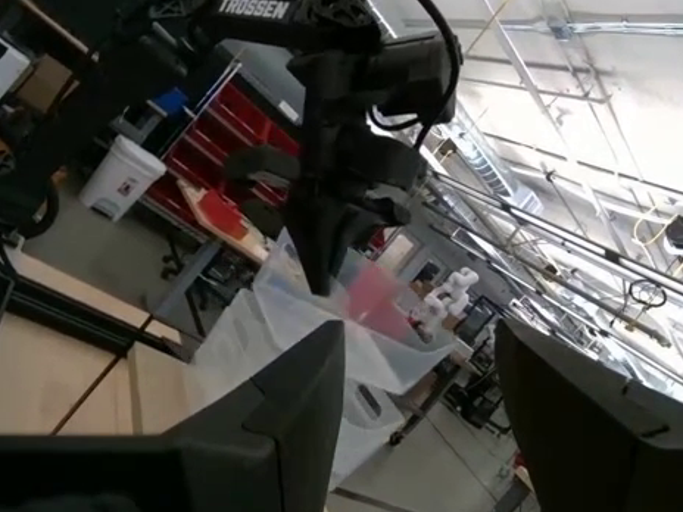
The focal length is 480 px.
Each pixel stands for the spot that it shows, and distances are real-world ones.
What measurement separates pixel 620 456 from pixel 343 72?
396mm

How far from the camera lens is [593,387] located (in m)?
0.068

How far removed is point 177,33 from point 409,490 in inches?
128.80

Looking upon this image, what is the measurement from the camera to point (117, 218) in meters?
3.681

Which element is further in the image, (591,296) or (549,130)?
(591,296)

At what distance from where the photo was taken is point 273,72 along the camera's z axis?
420.2 cm

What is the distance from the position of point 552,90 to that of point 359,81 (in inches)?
152.04

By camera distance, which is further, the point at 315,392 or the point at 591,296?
the point at 591,296

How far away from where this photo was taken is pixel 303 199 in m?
0.380

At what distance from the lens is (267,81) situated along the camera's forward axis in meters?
4.202

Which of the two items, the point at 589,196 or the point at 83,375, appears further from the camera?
the point at 589,196

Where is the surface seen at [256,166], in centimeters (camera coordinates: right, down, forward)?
(-5.9, -6.3, 33.8)

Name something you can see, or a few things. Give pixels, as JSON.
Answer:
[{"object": "basket", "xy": [327, 306]}]

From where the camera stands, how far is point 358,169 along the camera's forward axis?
0.388m

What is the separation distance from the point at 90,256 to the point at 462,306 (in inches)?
99.52

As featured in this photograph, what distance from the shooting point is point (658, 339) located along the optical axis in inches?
185.74

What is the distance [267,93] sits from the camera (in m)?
4.215

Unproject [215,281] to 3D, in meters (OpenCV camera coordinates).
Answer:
(-0.930, 0.191, 3.609)
